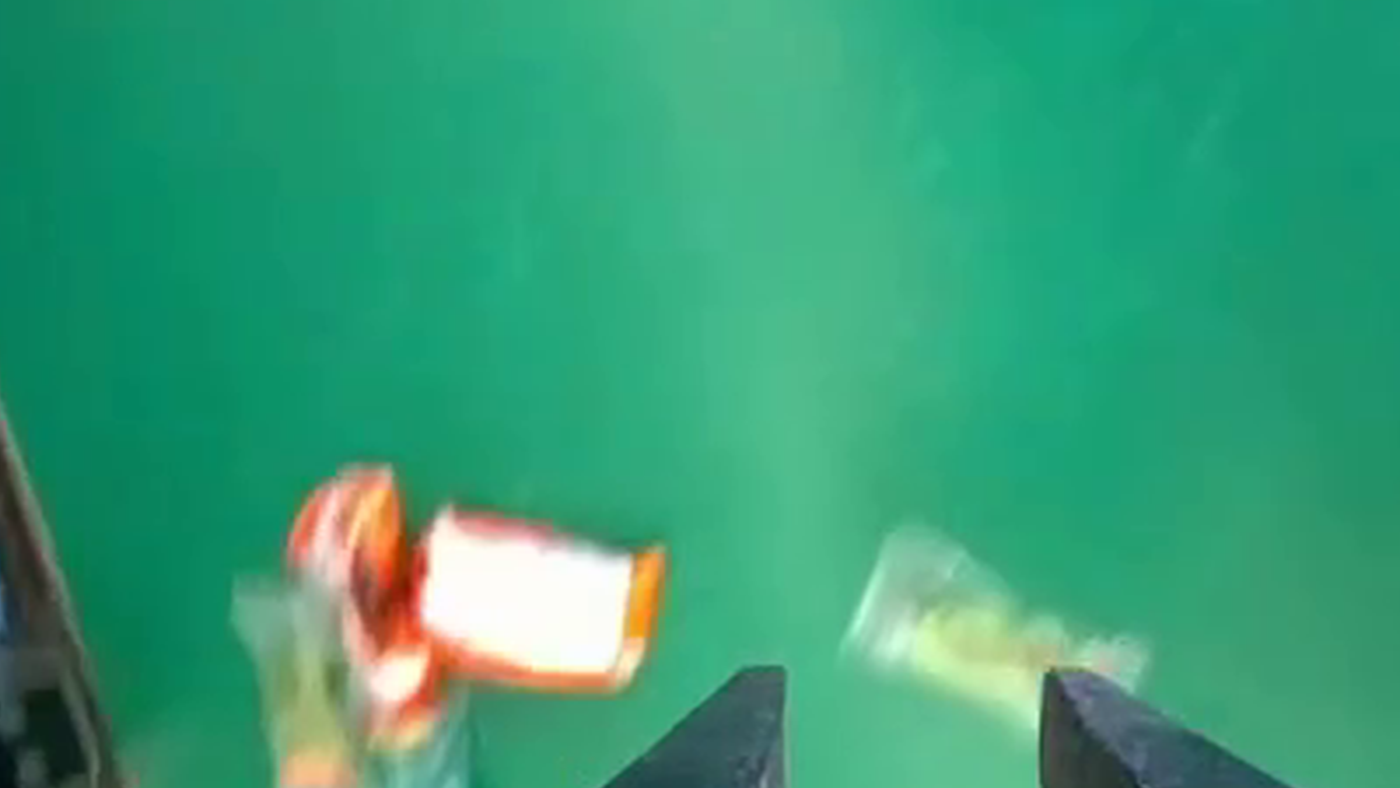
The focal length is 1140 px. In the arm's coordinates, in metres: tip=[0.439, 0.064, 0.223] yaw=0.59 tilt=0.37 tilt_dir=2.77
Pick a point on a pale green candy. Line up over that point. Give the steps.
Pale green candy: pixel (985, 639)
Where the gripper would land: (1042, 562)
Gap right in the picture ≈ -0.015 m
Gap up in the picture ≈ -0.021 m
Picture right, in the arm's axes = (cos(yaw), sin(yaw)) = (cos(0.59), sin(0.59)) = (0.831, 0.556)
Picture up, in the arm's axes = (-sin(yaw), cos(yaw)) = (-0.556, 0.831)
Move = gap right × picture right + gap up × picture up = -0.015 × (0.831, 0.556) + (-0.021) × (-0.556, 0.831) = (-0.001, -0.026) m
Goal = tip + move = (0.439, 0.064) + (-0.001, -0.026) = (0.438, 0.038) m
Length of the move = √((-0.001)² + (-0.026)²) = 0.026 m
Lined up before moving (within 0.02 m)? 0.026 ≥ 0.02, so no
